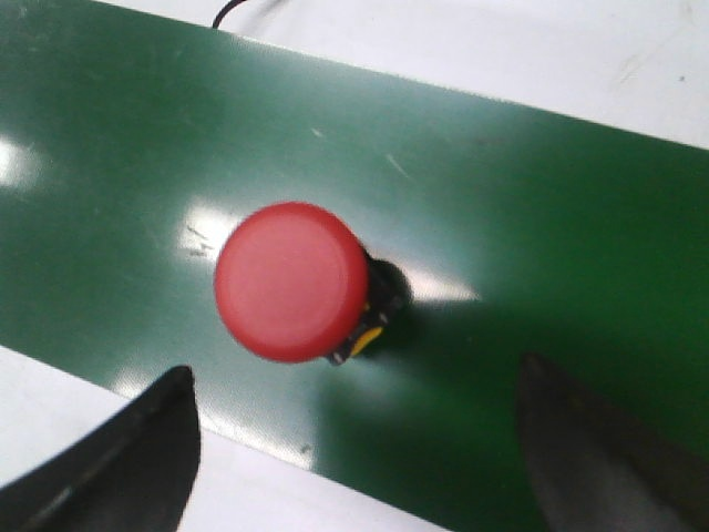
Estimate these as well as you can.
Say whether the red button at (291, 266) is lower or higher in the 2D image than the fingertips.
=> higher
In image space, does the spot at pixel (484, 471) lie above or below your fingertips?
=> below
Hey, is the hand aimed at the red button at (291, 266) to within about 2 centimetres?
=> nope
